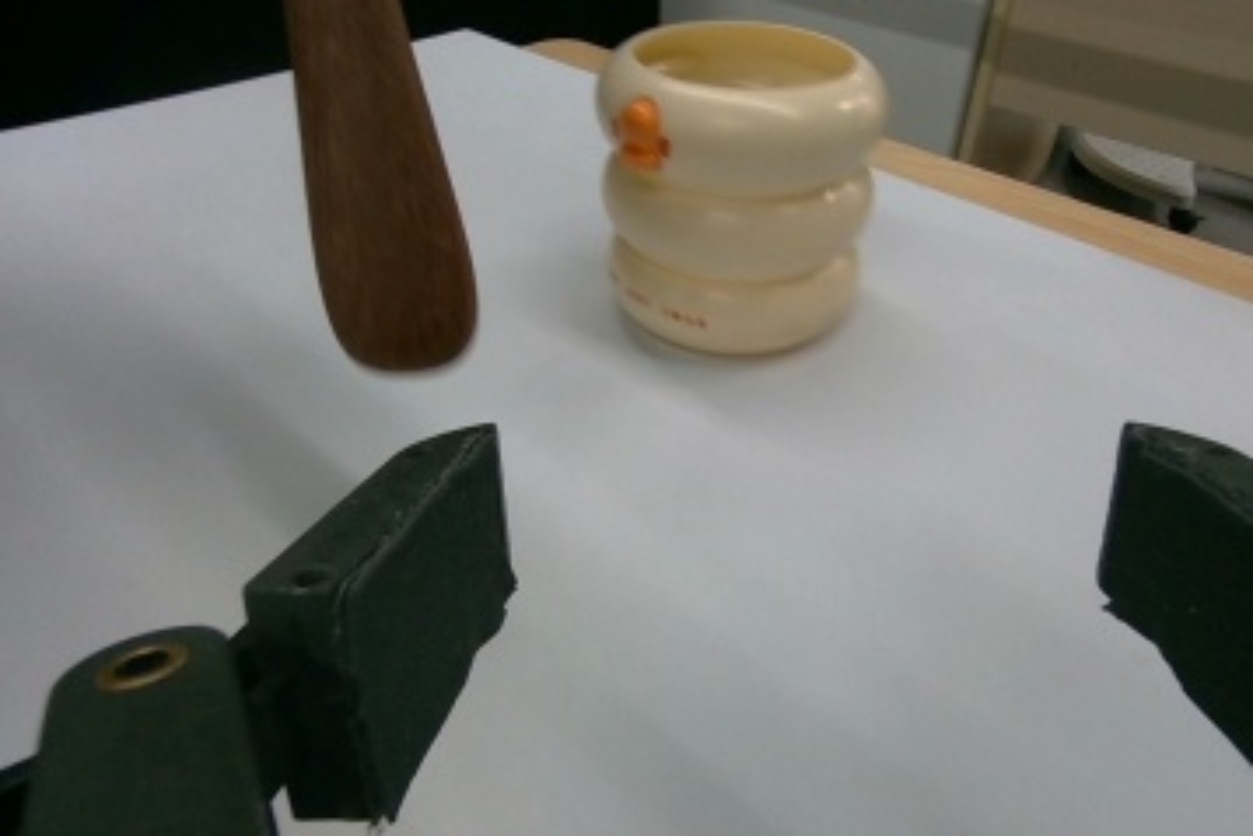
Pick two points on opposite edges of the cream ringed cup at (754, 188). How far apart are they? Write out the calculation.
Real size ~ 9.5 cm
Edges: (603, 188), (869, 188)
Size in the image = 869 - 603 = 266 px
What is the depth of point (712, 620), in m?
0.21
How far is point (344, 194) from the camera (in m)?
0.15
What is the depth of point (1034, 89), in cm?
136.1
